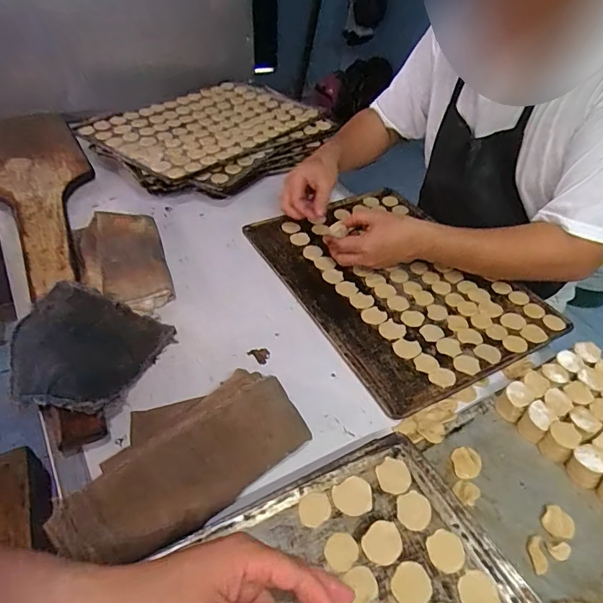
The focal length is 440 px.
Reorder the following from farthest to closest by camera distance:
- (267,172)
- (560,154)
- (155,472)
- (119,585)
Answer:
(267,172), (560,154), (155,472), (119,585)

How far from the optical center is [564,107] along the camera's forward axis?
0.603 meters

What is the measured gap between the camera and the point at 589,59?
0.609 m

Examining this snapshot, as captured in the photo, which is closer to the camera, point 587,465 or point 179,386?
point 587,465

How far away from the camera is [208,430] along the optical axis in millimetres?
461

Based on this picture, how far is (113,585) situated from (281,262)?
529 millimetres

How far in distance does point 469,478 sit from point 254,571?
0.271 m

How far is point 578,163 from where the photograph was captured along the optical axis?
0.604m

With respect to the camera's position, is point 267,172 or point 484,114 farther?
point 267,172

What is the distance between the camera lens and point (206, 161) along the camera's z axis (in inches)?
33.37

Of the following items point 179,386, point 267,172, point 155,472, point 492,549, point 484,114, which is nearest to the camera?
point 492,549

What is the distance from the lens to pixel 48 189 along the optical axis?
0.833m

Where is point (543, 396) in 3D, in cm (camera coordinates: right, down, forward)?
(28.4, 11.1, 50.1)

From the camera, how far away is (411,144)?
90.7 cm

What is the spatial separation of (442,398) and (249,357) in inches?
9.81

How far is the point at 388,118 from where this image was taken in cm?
89.1

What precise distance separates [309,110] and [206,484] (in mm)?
880

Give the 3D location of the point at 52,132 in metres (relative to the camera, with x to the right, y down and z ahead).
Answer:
(-0.515, -0.349, 0.962)

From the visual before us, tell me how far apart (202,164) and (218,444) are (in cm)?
56.9

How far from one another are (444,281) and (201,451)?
457mm

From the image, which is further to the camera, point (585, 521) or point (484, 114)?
point (484, 114)

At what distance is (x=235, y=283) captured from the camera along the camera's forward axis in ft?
2.272

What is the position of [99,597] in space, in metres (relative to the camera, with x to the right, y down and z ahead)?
(-0.123, 0.180, 0.266)
